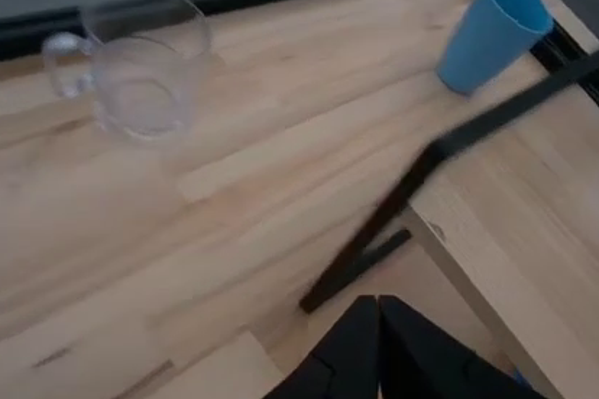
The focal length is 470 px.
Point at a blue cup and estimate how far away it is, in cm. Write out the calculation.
Position in the image: (507, 20)
Edge pixels: (466, 10), (510, 62)
Size in the image = √((510 − 466)² + (62 − 10)²) = 68 px
True size ≈ 6.6 cm
Depth = focal length × true size / size in the image = 470 × 6.6 / 68 = 45.6 cm
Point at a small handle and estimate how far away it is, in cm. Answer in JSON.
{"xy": [62, 45], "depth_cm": 25.9}
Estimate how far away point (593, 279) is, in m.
0.23
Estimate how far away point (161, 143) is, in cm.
33.9
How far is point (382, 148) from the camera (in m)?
0.43
